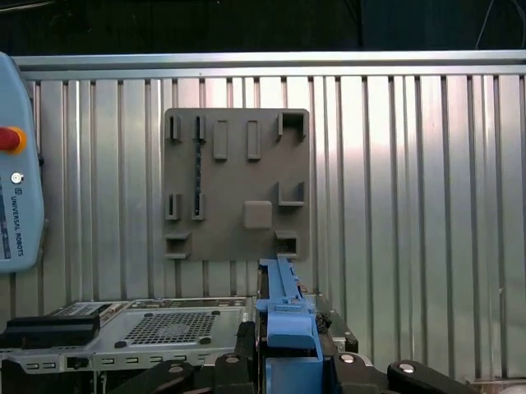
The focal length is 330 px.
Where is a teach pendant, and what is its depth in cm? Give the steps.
Position in the image: (16, 164)
Endpoints: (22, 80), (22, 270)
Apparent span = 270 - 80 = 190 px
True span: about 25.4 cm
Depth = focal length * true span / apparent span = 330 * 25.4 / 190 = 44.1 cm
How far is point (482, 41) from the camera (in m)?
1.339
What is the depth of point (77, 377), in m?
0.445
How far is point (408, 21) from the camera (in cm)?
132.5
